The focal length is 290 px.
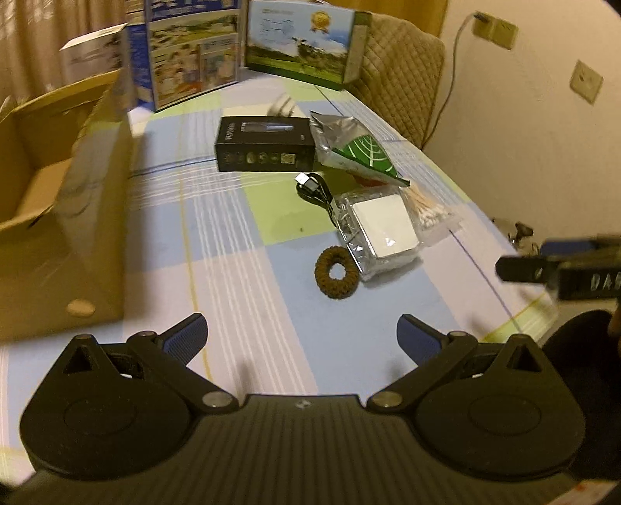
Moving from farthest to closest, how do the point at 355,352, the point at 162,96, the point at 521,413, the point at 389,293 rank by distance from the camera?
the point at 162,96
the point at 389,293
the point at 355,352
the point at 521,413

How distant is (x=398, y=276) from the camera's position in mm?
276

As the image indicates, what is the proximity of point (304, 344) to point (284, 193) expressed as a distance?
189mm

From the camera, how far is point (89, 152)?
0.184 metres

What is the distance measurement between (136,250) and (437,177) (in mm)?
423

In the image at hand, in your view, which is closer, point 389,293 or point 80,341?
point 80,341

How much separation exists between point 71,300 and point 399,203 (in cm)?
29.6

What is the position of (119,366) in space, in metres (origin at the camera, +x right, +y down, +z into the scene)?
(-0.061, 0.040, 0.076)

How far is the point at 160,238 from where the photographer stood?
10.94 inches

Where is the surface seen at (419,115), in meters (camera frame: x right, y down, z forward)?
(0.424, -0.471, 0.917)

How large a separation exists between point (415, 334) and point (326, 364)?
0.118 meters

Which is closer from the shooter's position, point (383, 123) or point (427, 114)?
point (383, 123)

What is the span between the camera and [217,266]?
0.263m

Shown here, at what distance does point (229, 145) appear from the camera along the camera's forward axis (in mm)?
333

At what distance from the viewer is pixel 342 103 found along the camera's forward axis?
1.836 ft

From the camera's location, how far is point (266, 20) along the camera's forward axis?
21.39 inches

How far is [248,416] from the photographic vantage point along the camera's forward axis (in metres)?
0.054
